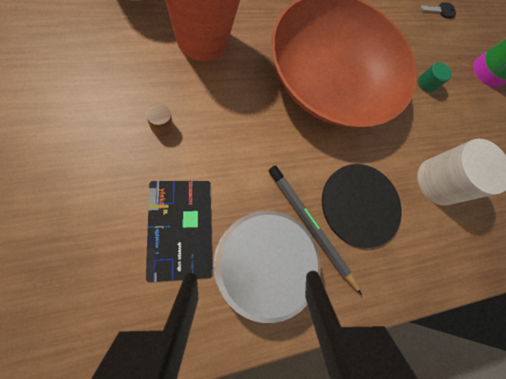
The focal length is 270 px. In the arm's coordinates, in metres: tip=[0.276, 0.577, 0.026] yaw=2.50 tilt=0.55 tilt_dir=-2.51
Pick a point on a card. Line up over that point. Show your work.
Card: pixel (179, 230)
Where the gripper would land: (228, 274)
Offset right in the picture: about -0.040 m
Offset up in the picture: about 0.035 m
Picture right, in the arm's axes = (cos(yaw), sin(yaw)) = (cos(2.50), sin(2.50)) = (-0.801, 0.598)
Picture up, in the arm's axes = (-sin(yaw), cos(yaw)) = (-0.598, -0.801)
Move = offset right * picture right + offset up * picture up = -0.040 * (-0.801, 0.598) + 0.035 * (-0.598, -0.801) = (0.011, -0.052) m
Target = tip + move = (0.276, 0.577) + (0.011, -0.052) = (0.287, 0.525) m
Distance to move = sqrt(0.011^2 + (-0.052)^2) = 0.053 m
Lined up before moving (within 0.02 m)? 0.053 >= 0.02, so no
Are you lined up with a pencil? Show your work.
Pencil: pixel (313, 227)
Where the gripper would land: (228, 274)
Offset right in the picture: about 0.081 m
Offset up in the picture: about 0.039 m
Picture right, in the arm's axes = (cos(yaw), sin(yaw)) = (cos(2.50), sin(2.50)) = (-0.801, 0.598)
Picture up, in the arm's axes = (-sin(yaw), cos(yaw)) = (-0.598, -0.801)
Move = offset right * picture right + offset up * picture up = 0.081 * (-0.801, 0.598) + 0.039 * (-0.598, -0.801) = (-0.088, 0.017) m
Target = tip + move = (0.276, 0.577) + (-0.088, 0.017) = (0.188, 0.594) m
Distance to move = sqrt((-0.088)^2 + 0.017^2) = 0.090 m
Lined up (within 0.02 m)? 0.090 >= 0.02, so no
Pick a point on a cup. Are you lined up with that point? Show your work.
Cup: pixel (202, 26)
Where the gripper would land: (228, 274)
Offset right in the picture: about -0.025 m
Offset up in the picture: about 0.204 m
Picture right, in the arm's axes = (cos(yaw), sin(yaw)) = (cos(2.50), sin(2.50)) = (-0.801, 0.598)
Picture up, in the arm's axes = (-sin(yaw), cos(yaw)) = (-0.598, -0.801)
Move = offset right * picture right + offset up * picture up = -0.025 * (-0.801, 0.598) + 0.204 * (-0.598, -0.801) = (-0.102, -0.178) m
Target = tip + move = (0.276, 0.577) + (-0.102, -0.178) = (0.174, 0.399) m
Distance to move = sqrt((-0.102)^2 + (-0.178)^2) = 0.205 m
Lined up (within 0.02 m)? 0.205 >= 0.02, so no
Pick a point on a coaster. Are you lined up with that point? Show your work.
Coaster: pixel (361, 206)
Where the gripper would land: (228, 274)
Offset right in the picture: about 0.135 m
Offset up in the picture: about 0.061 m
Picture right, in the arm's axes = (cos(yaw), sin(yaw)) = (cos(2.50), sin(2.50)) = (-0.801, 0.598)
Picture up, in the arm's axes = (-sin(yaw), cos(yaw)) = (-0.598, -0.801)
Move = offset right * picture right + offset up * picture up = 0.135 * (-0.801, 0.598) + 0.061 * (-0.598, -0.801) = (-0.145, 0.032) m
Target = tip + move = (0.276, 0.577) + (-0.145, 0.032) = (0.131, 0.609) m
Distance to move = sqrt((-0.145)^2 + 0.032^2) = 0.148 m
Lined up (within 0.02 m)? 0.148 >= 0.02, so no
